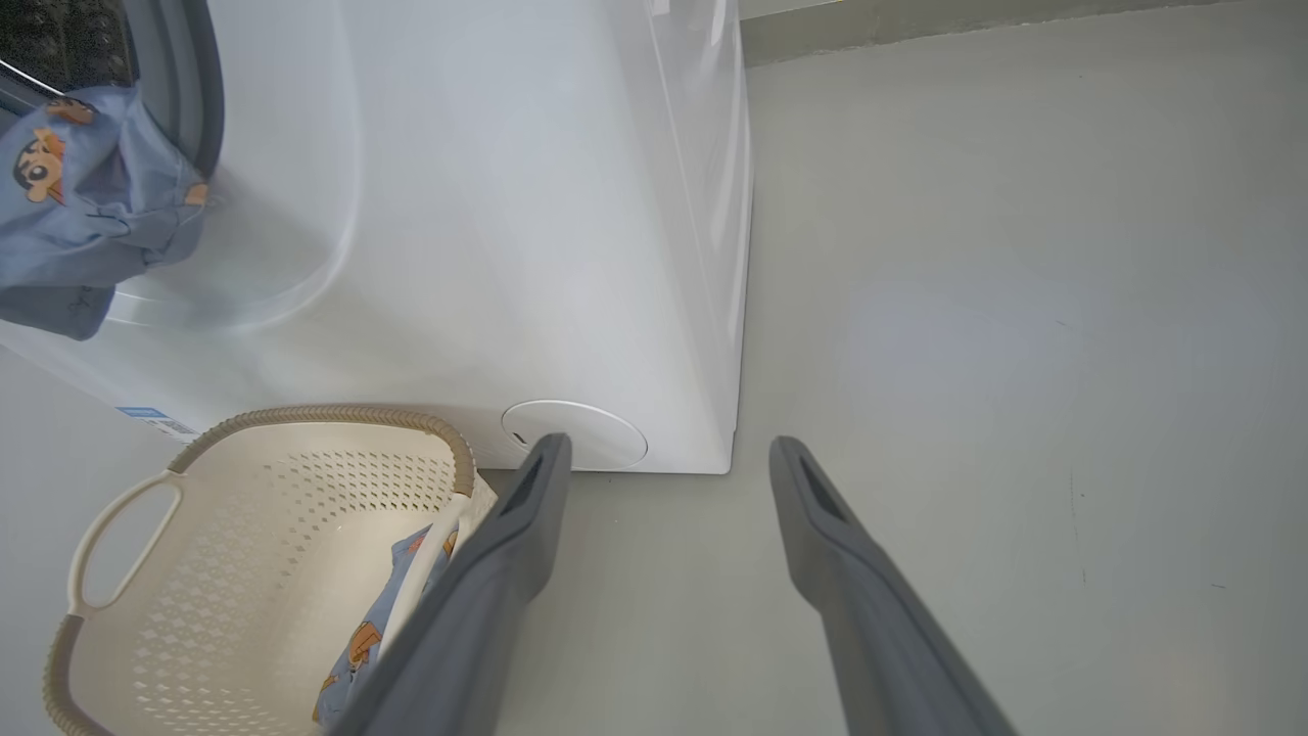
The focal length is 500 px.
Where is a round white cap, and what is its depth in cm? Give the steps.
Pixel: (587, 433)
Edge pixels: (509, 408), (640, 460)
Apparent size = sqrt((640 - 509)^2 + (460 - 408)^2) = 141 px
Physical size: about 10.5 cm
Distance from the camera = focal length * physical size / apparent size = 500 * 10.5 / 141 = 37.2 cm
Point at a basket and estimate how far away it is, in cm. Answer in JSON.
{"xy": [267, 572], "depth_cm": 42.8}
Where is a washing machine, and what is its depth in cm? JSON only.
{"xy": [491, 225], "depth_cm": 20.8}
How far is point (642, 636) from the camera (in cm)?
34.6
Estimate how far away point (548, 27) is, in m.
0.144
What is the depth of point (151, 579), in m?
0.353
